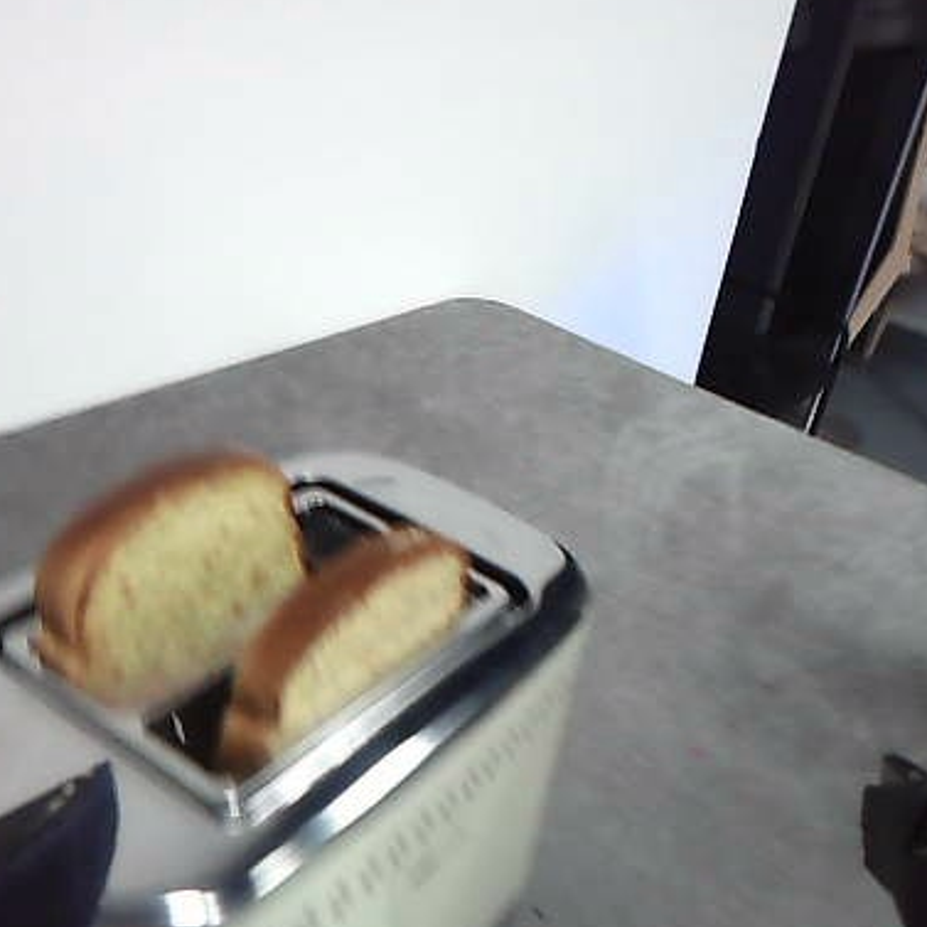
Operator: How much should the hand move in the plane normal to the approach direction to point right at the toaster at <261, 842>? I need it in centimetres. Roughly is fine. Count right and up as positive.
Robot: (-7, -11)
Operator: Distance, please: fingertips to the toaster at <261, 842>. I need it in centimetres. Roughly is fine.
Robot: 20
